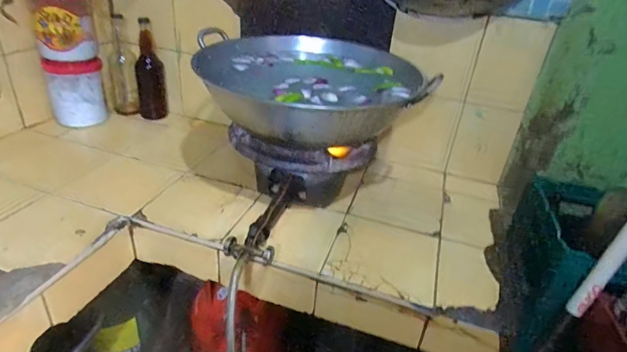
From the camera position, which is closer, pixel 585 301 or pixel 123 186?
pixel 585 301

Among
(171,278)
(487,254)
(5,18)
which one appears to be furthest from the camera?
(171,278)

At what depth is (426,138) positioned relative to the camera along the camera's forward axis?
40.23 inches

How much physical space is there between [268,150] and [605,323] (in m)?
0.678

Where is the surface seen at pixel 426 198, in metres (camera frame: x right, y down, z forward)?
(0.270, 0.054, 0.950)

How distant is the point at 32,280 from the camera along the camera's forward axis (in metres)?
0.627

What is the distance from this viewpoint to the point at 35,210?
2.486ft

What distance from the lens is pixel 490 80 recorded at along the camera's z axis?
3.033 feet

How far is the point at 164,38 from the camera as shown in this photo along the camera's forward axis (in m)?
1.133

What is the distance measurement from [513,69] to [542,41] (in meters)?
0.077

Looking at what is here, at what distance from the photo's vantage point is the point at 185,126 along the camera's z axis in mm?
1144

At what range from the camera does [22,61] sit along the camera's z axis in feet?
3.356

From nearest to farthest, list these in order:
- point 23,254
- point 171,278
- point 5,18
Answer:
point 23,254 < point 5,18 < point 171,278

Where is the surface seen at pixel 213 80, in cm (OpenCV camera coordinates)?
(-19.0, -18.2, 76.2)

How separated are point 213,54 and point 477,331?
0.718m

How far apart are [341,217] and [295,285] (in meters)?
0.186

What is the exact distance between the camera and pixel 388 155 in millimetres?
1053

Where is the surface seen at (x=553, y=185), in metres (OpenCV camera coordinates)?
(0.577, 0.023, 0.962)

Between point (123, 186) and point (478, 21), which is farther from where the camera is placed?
point (123, 186)

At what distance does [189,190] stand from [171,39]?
490 mm

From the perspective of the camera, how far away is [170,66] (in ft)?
3.843

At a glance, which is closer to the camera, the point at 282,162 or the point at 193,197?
the point at 282,162

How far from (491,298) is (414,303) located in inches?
5.38
